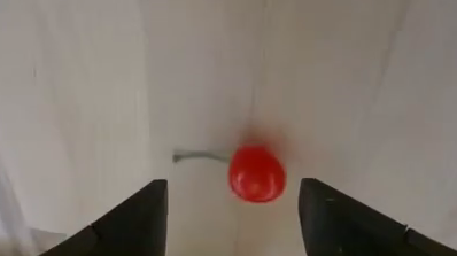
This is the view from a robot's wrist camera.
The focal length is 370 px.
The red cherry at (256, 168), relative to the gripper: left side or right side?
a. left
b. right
b
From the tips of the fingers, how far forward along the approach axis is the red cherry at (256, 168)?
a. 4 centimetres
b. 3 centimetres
a
